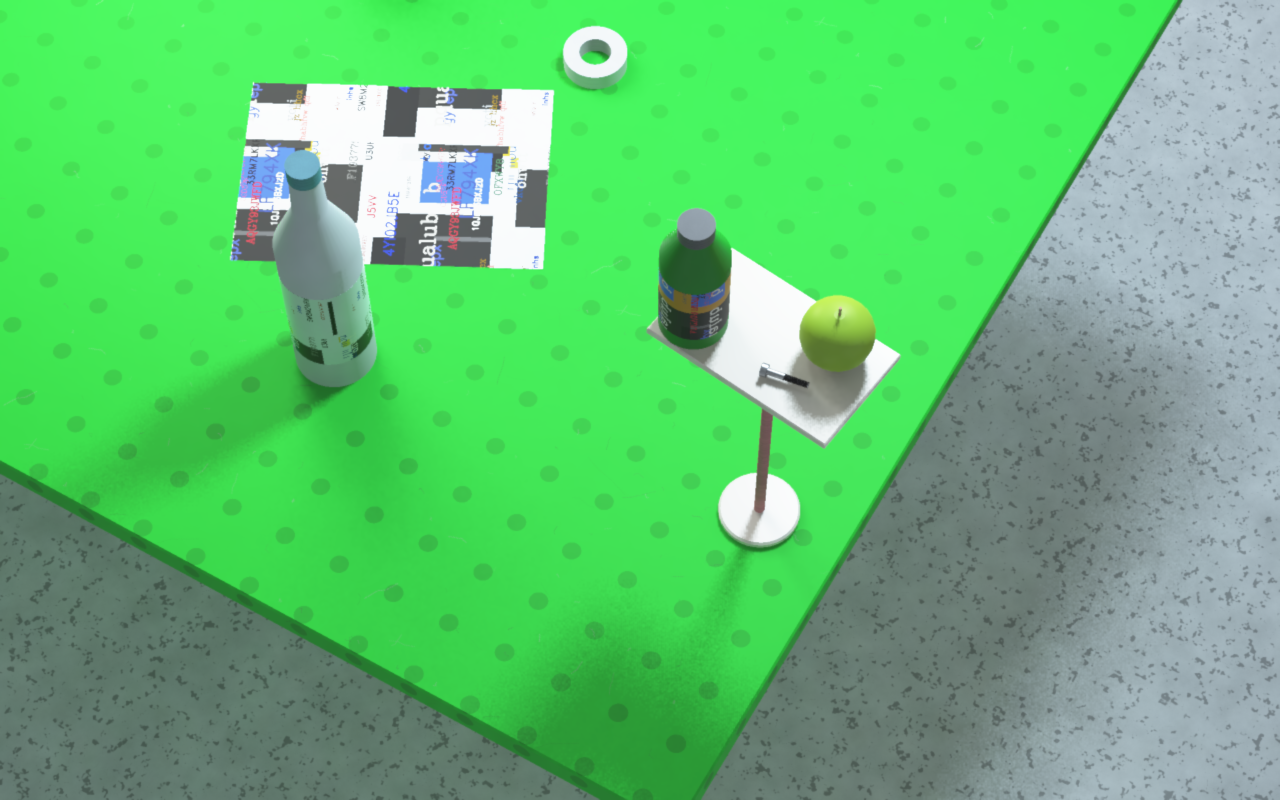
- Looking at this photo, what's the depth of the bottle at (x=694, y=282)?
A) 21.0 ft
B) 6.9 ft
C) 12.1 ft
- B)
- Looking at this photo, what's the depth of the surface at (x=1253, y=720)?
A) 18.4 ft
B) 10.8 ft
- B)
- Looking at this photo, what's the depth of the surface at (x=751, y=532)?
A) 32.3 ft
B) 8.0 ft
C) 4.0 ft
D) 16.1 ft
- B)
- Looking at this photo, what's the depth of the surface at (x=742, y=377)?
A) 11.9 ft
B) 7.2 ft
- B)
- Looking at this photo, what's the depth of the surface at (x=478, y=130)?
A) 15.1 ft
B) 8.8 ft
C) 25.9 ft
- B)
